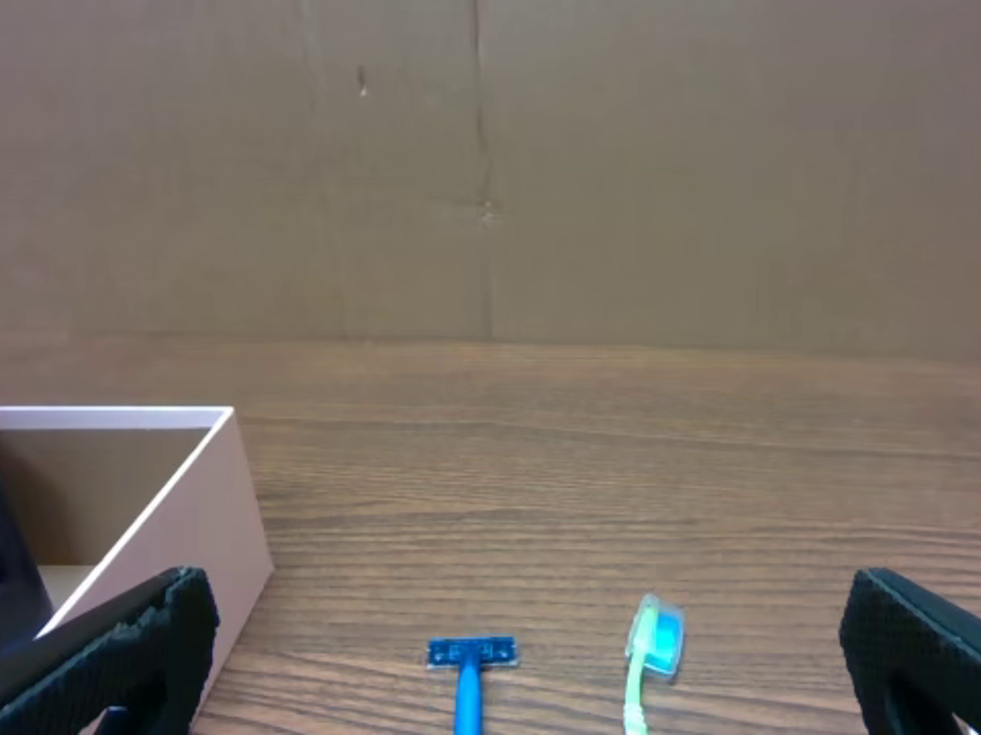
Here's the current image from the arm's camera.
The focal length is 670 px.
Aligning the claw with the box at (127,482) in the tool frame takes 203 mm to the left and 125 mm down.
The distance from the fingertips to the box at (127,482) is 317 mm.
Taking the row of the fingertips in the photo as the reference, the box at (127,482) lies above it.
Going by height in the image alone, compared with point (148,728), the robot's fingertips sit higher.
